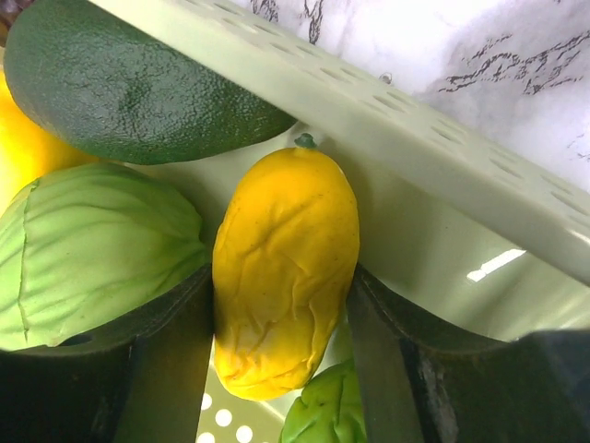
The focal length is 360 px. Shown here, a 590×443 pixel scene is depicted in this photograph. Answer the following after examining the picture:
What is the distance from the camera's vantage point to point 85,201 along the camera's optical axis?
0.127 m

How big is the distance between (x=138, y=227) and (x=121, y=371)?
7.3 centimetres

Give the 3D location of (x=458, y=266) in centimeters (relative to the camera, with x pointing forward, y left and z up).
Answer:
(12.9, -5.8, -1.5)

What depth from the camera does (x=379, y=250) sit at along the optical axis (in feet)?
0.465

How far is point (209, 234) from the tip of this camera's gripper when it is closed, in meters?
0.050

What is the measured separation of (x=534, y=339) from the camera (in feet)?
0.120

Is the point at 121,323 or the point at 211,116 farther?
the point at 211,116

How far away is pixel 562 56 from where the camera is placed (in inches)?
3.82

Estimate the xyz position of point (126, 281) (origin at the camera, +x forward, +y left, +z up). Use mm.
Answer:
(122, 58, -20)

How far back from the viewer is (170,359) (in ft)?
0.295

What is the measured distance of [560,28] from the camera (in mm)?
95

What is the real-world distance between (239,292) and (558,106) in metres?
0.108

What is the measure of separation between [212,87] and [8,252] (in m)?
0.093

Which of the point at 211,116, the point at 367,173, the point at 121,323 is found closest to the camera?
the point at 121,323

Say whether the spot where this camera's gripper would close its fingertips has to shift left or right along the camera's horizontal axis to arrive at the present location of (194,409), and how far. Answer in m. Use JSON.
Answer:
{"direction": "left", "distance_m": 0.025}

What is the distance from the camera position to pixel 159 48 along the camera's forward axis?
3.88 inches

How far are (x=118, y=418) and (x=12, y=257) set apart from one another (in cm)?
9.1

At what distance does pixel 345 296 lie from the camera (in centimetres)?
12.5

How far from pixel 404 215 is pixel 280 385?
0.074 meters

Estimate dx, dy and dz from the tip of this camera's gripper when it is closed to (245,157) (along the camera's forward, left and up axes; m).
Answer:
(0.003, 0.016, 0.047)

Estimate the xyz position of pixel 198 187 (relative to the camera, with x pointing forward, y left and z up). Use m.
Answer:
(0.171, 0.047, 0.017)

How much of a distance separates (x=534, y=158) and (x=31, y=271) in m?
0.166

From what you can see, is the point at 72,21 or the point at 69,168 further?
the point at 69,168

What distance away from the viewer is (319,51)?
0.381 feet

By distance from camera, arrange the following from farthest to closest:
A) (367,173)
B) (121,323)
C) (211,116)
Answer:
(367,173), (211,116), (121,323)

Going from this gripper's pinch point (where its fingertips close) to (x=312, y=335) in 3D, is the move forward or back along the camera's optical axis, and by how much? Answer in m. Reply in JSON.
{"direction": "back", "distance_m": 0.030}

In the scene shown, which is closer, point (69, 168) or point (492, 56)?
point (492, 56)
